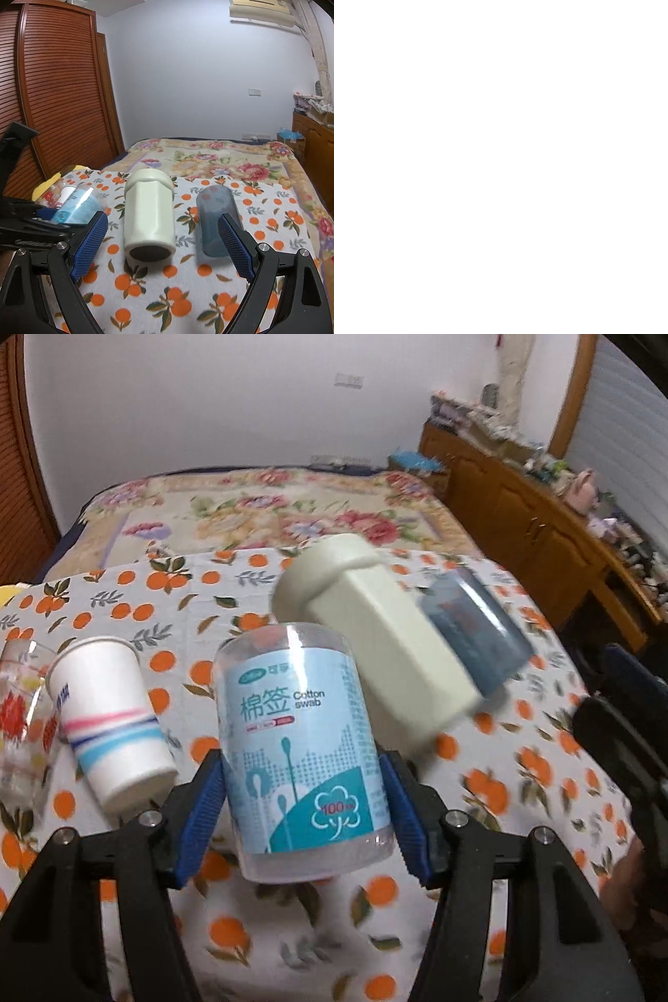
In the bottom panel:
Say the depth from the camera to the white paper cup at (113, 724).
12.8 cm
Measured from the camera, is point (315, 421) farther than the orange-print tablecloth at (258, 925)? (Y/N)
Y
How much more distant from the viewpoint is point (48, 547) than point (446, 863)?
63.7 cm
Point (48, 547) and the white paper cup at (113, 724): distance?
114.9 cm
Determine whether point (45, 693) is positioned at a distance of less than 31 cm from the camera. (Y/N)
Y
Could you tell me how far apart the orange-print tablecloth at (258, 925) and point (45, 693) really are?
19.2 cm
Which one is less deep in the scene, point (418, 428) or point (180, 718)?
point (180, 718)
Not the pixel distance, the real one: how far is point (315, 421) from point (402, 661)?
207.4 cm
